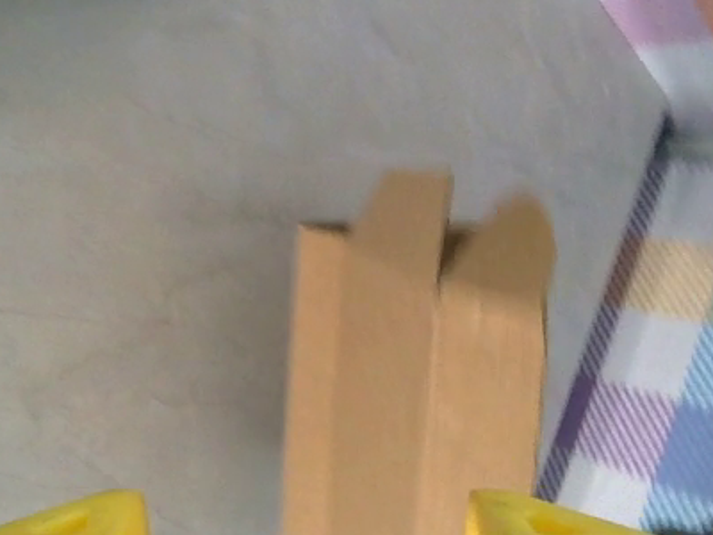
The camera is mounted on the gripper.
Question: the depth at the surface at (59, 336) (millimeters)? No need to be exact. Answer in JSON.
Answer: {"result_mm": 361}

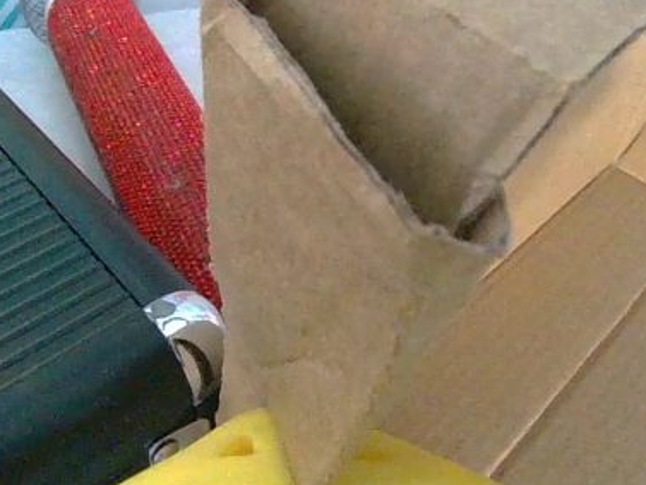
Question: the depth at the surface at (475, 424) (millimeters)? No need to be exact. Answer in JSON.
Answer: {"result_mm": 180}

